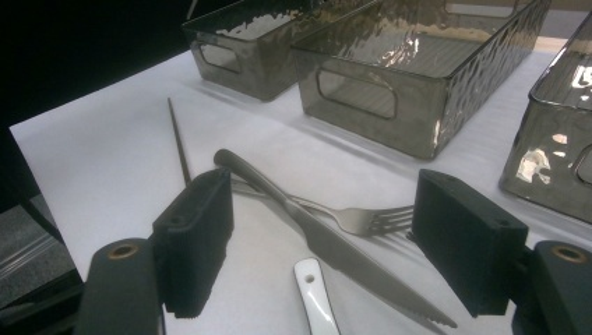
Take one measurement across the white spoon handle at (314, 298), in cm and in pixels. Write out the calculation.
Physical size ≈ 1.5 cm
Edge pixels: (303, 302), (327, 295)
Apparent size = √((327 - 303)² + (302 - 295)²) = 25 px
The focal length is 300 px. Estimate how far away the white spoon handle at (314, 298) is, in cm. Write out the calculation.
Depth = focal length × physical size / apparent size = 300 × 1.5 / 25 = 18.0 cm
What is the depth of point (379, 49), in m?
0.396
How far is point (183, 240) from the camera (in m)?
0.067
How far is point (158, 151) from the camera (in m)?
0.333
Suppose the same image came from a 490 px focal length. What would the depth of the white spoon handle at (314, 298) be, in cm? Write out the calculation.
Depth = focal length × physical size / apparent size = 490 × 1.5 / 25 = 29.4 cm
